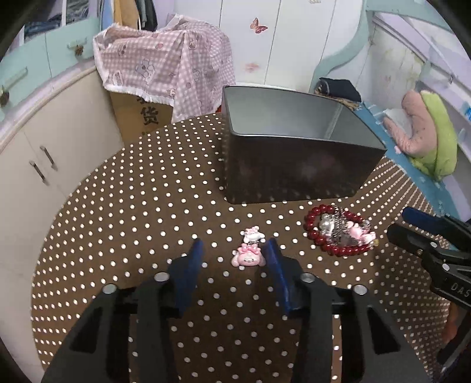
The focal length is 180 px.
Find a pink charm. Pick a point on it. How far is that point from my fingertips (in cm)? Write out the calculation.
Where the fingertips would meet: at (236, 245), depth ≈ 13.1 cm
Pink charm: at (247, 254), depth ≈ 12.4 cm
Forward = object depth - fingertip depth = 12.4 - 13.1 = -0.7 cm
Right of the fingertips ≈ 0.8 cm
Down from the fingertips ≈ 0.5 cm
Distance = √(forward² + right² + down²) = √((-0.7)² + 0.8² + 0.5²) = 1.2 cm
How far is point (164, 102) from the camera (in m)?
0.619
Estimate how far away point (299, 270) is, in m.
0.083
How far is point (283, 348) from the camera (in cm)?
8.8
